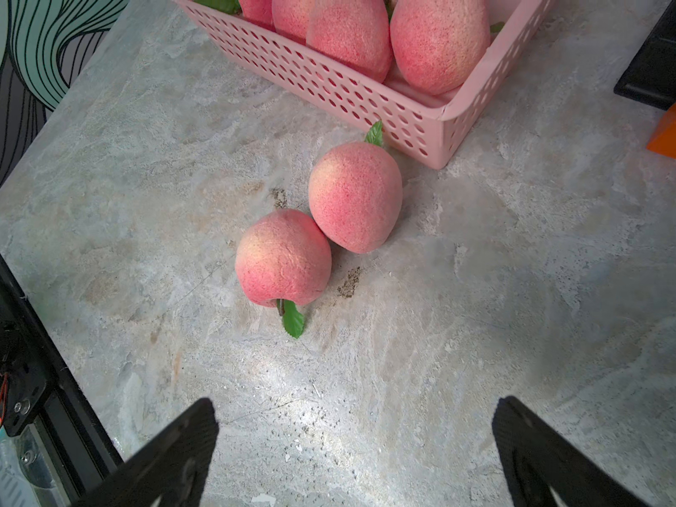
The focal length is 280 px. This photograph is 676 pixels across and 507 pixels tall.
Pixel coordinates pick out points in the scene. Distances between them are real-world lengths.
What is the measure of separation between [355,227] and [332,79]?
0.117m

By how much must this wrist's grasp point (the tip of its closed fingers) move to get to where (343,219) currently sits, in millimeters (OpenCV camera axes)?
(1, -72, 107)

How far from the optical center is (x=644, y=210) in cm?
18.8

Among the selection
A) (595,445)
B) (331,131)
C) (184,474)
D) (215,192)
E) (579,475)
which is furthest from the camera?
(215,192)

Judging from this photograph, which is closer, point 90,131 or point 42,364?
point 42,364

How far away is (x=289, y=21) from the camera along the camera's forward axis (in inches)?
10.57

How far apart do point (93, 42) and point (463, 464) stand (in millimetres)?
795

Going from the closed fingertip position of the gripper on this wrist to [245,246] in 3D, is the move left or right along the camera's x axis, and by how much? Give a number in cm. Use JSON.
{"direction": "left", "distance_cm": 7.1}

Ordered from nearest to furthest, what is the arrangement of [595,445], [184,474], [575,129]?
[184,474] < [595,445] < [575,129]

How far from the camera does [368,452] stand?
215 mm

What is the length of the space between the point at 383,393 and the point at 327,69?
0.240 m

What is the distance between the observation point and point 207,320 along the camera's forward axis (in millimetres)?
289

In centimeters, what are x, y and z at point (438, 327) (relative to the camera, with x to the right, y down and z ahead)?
(7.8, 5.3, 21.6)

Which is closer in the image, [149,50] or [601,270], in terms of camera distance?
[601,270]

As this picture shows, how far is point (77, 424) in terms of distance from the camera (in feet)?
1.023

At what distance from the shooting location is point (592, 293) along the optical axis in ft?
0.620

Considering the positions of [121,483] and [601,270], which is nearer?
[121,483]

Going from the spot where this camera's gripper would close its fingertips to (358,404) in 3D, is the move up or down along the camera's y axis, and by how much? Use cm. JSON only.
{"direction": "down", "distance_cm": 6.1}

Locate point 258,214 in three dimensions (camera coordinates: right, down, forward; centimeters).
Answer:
(-8.2, -3.8, 29.8)

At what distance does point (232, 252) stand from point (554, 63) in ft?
1.093

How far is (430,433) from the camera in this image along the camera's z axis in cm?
20.4

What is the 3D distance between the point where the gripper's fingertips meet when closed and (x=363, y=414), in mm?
143

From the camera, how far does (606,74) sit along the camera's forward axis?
0.215 m

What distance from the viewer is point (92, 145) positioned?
16.86 inches

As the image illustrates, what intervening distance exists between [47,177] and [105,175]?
128mm

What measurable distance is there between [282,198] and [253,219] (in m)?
0.036

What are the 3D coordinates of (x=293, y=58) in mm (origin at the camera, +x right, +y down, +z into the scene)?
(-38, -158, 246)
